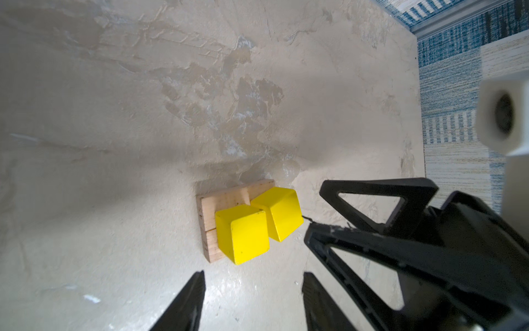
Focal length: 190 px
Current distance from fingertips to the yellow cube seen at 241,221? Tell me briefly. Looks like 0.038 meters.
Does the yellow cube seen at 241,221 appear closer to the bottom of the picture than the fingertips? No.
